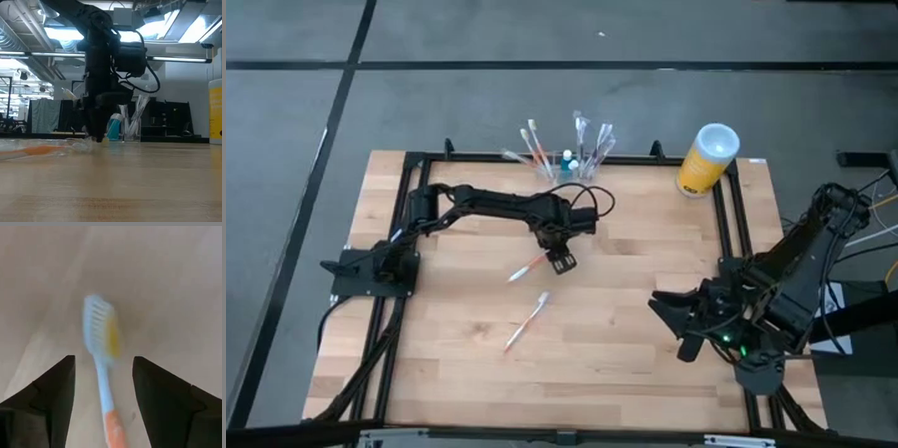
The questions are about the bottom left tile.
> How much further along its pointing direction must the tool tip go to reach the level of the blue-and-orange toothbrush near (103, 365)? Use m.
Around 0.010 m.
